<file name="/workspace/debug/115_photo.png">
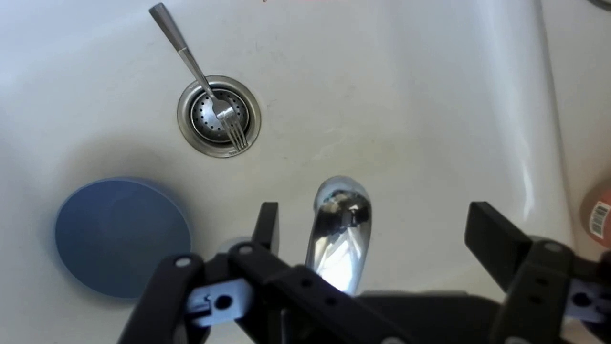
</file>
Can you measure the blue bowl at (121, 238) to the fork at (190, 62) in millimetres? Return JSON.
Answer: {"answer_mm": 266}
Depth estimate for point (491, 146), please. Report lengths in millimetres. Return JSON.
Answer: {"answer_mm": 447}
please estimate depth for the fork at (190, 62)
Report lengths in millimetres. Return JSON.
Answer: {"answer_mm": 459}
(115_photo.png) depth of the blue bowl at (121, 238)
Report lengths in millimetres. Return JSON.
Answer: {"answer_mm": 500}
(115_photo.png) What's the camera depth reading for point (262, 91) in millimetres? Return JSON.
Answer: {"answer_mm": 479}
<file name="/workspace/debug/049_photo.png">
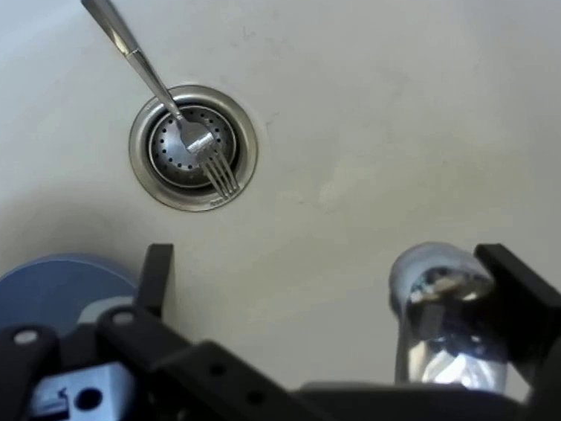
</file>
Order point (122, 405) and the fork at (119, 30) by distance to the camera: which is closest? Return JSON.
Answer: {"answer": "point (122, 405)"}
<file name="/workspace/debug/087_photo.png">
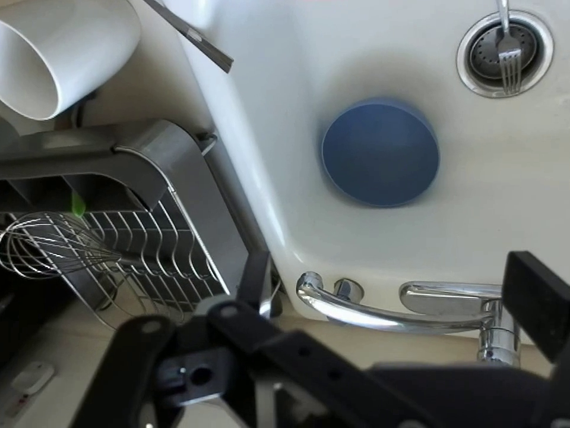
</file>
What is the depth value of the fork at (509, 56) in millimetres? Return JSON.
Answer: {"answer_mm": 547}
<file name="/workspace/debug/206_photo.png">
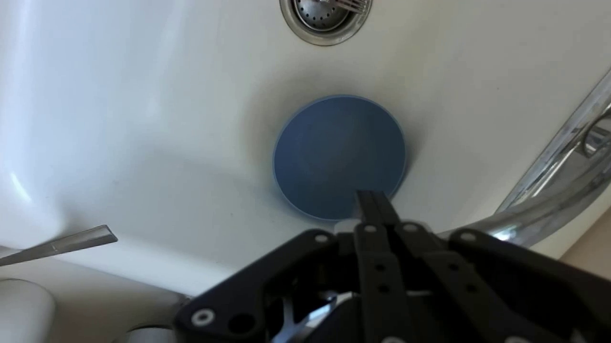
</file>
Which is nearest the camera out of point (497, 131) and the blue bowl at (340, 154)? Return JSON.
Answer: {"answer": "point (497, 131)"}
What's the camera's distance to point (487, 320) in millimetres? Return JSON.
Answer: {"answer_mm": 75}
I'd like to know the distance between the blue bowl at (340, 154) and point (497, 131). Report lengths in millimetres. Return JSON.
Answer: {"answer_mm": 197}
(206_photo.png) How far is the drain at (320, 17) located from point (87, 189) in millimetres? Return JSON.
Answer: {"answer_mm": 326}
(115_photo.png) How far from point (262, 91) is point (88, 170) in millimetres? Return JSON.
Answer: {"answer_mm": 265}
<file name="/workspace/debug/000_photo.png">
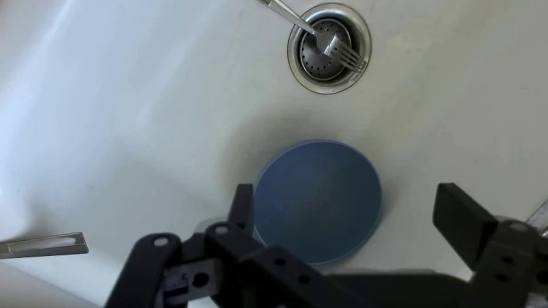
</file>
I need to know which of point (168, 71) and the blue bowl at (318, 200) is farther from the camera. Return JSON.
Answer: {"answer": "blue bowl at (318, 200)"}
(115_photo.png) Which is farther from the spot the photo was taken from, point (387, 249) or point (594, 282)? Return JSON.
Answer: {"answer": "point (387, 249)"}
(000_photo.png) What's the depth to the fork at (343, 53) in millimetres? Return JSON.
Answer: {"answer_mm": 450}
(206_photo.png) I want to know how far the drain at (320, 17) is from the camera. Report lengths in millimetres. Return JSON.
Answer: {"answer_mm": 437}
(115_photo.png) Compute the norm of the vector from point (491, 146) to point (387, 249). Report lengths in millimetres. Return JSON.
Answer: {"answer_mm": 210}
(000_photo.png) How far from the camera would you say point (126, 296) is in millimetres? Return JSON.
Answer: {"answer_mm": 86}
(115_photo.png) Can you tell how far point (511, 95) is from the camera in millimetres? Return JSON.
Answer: {"answer_mm": 410}
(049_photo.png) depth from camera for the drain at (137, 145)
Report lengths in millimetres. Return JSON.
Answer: {"answer_mm": 473}
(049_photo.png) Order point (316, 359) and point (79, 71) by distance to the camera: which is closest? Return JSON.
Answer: {"answer": "point (79, 71)"}
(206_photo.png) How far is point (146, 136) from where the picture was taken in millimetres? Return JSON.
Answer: {"answer_mm": 442}
